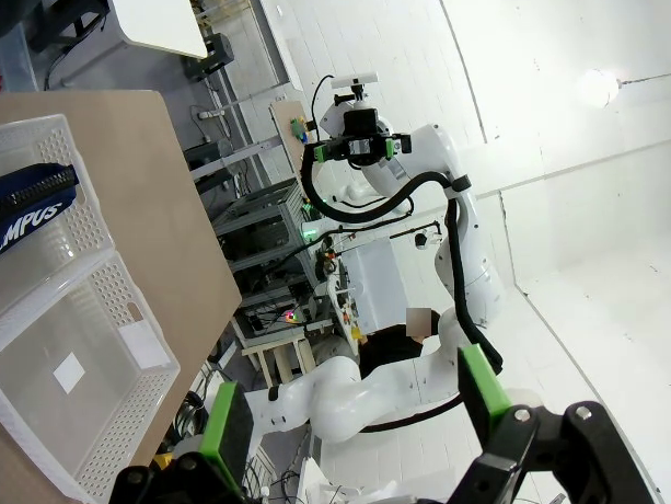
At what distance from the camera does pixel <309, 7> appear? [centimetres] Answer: Around 308.6 centimetres.
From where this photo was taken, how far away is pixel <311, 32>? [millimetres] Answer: Around 3173 millimetres.
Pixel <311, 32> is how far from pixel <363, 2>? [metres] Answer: Around 0.544 metres.
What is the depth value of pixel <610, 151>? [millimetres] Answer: Around 3248 millimetres.
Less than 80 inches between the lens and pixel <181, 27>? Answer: Yes.
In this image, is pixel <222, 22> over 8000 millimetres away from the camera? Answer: No.
